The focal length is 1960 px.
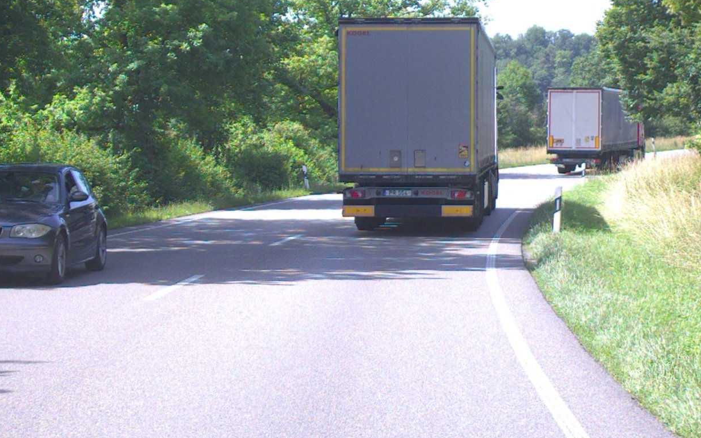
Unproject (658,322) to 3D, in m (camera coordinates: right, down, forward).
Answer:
(2.49, 0.84, 15.83)

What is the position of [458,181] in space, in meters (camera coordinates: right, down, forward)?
(1.92, -0.67, 34.68)

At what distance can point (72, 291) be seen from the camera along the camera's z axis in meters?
21.6

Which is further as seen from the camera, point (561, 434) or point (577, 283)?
point (577, 283)

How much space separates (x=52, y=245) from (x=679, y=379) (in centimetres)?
1220

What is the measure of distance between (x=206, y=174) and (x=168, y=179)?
6.29m

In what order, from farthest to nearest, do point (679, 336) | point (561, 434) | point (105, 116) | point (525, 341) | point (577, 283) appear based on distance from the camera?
point (105, 116) → point (577, 283) → point (525, 341) → point (679, 336) → point (561, 434)

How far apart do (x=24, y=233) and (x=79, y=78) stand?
28975 millimetres

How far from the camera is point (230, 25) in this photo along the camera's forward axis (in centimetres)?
5543

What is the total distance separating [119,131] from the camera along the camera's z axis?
57.6m

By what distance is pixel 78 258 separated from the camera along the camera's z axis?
77.1 feet

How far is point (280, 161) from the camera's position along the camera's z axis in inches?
2755

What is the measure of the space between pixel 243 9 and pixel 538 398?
40492mm

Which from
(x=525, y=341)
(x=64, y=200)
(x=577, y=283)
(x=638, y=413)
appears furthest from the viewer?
(x=64, y=200)

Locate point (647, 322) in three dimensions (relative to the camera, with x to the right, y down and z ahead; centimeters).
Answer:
(243, 84, 1606)

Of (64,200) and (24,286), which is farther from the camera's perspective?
(64,200)

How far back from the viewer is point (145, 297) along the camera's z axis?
2083 centimetres

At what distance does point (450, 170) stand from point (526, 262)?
727cm

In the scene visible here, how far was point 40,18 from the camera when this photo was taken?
37751 mm

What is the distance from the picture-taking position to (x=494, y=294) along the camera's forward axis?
70.6ft

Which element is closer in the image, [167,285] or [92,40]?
[167,285]

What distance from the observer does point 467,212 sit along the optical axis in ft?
114

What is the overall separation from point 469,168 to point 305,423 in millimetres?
23609
